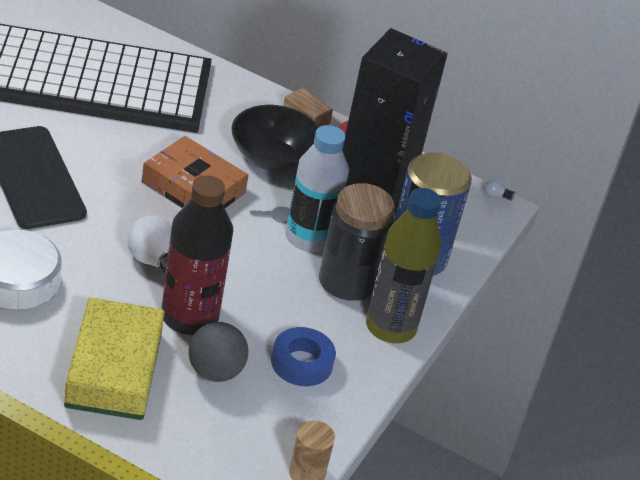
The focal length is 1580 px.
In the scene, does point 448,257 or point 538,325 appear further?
point 538,325

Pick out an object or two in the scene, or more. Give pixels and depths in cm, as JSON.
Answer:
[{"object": "bottle", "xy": [197, 259], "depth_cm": 147.2}, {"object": "sponge", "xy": [114, 359], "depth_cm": 145.2}]

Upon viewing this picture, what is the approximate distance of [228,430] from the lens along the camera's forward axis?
1.458m

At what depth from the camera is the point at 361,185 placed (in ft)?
5.151

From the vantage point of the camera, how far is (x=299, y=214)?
1629mm

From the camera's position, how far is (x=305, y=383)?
151.1 centimetres

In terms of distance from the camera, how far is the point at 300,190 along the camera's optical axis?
1.612 m

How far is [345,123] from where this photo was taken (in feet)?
5.895

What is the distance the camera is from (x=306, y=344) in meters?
1.541

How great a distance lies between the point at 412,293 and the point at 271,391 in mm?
167

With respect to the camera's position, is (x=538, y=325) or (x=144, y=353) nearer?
(x=144, y=353)

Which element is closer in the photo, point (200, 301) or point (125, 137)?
point (200, 301)

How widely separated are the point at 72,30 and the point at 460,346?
2.899 feet

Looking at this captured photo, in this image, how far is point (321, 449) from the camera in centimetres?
139.0

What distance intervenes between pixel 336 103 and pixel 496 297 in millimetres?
379

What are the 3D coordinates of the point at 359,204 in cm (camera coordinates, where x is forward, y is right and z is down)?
(154.8, 3.9, -3.5)

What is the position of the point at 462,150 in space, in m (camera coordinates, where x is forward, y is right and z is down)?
(2.250, 0.203, -0.128)

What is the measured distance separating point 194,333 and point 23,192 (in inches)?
10.03
